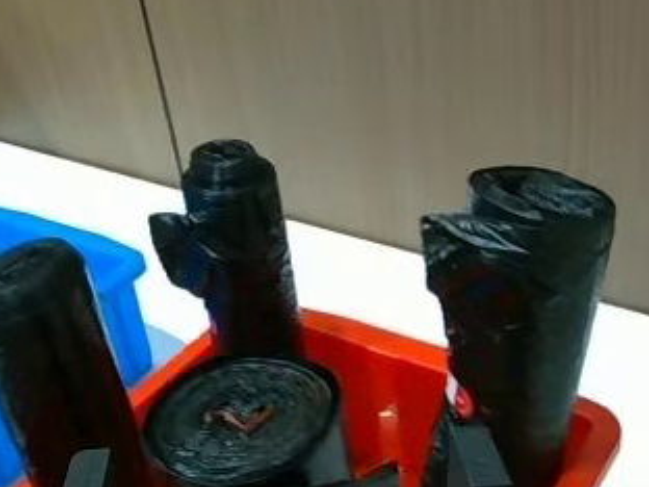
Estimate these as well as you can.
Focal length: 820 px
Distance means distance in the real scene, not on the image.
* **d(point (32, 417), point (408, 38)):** 31.5 cm
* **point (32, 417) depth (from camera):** 25.7 cm
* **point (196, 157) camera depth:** 32.1 cm
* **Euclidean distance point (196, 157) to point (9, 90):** 53.8 cm
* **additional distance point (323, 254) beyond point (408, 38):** 9.3 cm
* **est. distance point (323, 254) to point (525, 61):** 19.9 cm
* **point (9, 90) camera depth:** 77.8 cm
